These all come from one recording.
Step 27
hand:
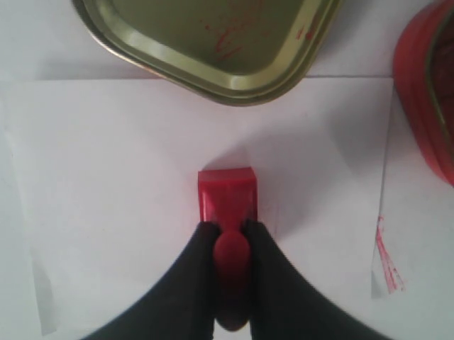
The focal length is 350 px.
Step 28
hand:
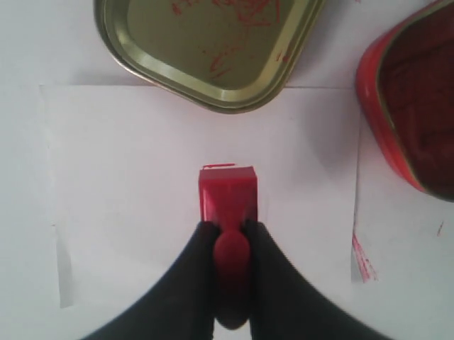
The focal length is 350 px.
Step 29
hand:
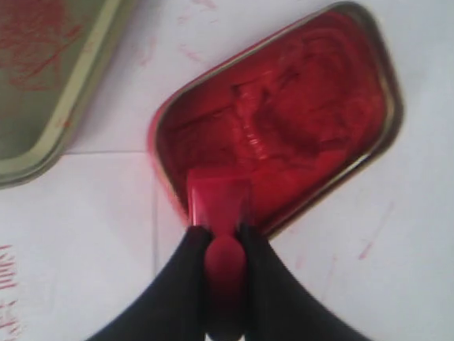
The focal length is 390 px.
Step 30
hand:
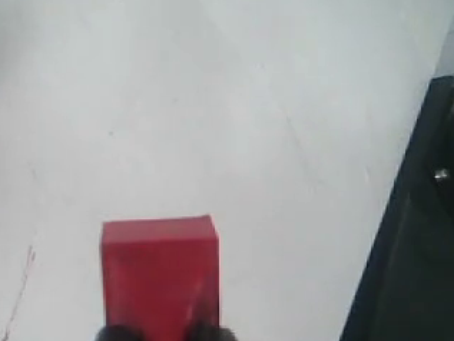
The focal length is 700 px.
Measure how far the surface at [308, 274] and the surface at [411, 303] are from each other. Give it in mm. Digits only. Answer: 129
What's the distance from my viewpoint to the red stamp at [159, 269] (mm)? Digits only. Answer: 114
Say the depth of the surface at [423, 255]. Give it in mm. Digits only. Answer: 456
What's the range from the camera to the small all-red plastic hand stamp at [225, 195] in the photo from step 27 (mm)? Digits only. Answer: 113
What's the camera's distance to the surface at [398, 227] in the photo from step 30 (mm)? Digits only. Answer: 437
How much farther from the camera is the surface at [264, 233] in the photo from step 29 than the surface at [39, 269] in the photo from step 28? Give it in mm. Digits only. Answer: 29
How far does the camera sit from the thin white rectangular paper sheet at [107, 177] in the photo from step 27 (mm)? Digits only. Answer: 129
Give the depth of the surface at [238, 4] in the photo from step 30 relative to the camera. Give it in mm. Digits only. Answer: 342
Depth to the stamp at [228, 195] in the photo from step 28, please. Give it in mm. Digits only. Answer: 114
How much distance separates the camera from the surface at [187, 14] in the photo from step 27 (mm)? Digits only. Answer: 114
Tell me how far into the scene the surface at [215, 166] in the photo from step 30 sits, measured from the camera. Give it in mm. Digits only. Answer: 314
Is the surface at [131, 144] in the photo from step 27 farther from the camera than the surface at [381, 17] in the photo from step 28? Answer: No
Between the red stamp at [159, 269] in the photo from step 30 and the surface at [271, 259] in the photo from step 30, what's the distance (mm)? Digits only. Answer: 227
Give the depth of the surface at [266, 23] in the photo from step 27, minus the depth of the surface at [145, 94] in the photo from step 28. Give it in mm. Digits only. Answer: -40
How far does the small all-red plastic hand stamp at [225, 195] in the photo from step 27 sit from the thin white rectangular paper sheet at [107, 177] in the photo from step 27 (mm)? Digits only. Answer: 47
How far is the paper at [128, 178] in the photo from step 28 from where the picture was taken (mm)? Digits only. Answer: 162
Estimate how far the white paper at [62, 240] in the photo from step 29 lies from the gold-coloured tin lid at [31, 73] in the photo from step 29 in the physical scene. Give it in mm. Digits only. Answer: 72
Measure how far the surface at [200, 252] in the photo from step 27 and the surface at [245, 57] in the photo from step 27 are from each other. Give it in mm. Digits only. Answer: 66
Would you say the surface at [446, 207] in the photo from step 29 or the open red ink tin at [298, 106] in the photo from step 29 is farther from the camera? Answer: surface at [446, 207] in the photo from step 29
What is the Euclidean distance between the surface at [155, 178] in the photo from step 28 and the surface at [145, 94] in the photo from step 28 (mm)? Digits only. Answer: 39
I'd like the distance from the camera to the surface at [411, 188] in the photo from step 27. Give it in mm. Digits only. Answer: 141
